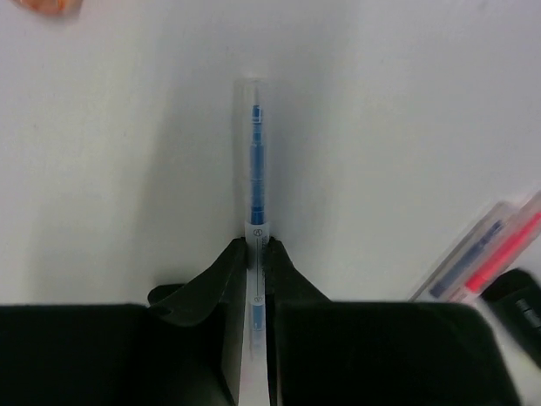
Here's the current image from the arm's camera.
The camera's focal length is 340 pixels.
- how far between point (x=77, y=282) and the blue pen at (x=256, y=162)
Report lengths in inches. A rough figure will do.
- 4 inches.
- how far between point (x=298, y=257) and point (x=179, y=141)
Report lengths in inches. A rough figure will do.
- 3 inches.
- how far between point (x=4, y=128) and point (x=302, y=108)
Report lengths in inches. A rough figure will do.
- 4 inches.
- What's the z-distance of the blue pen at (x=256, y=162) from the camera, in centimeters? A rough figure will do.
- 13 centimeters.
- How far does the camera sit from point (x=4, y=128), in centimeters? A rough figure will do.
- 12 centimeters.
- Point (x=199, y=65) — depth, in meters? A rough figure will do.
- 0.11 meters.
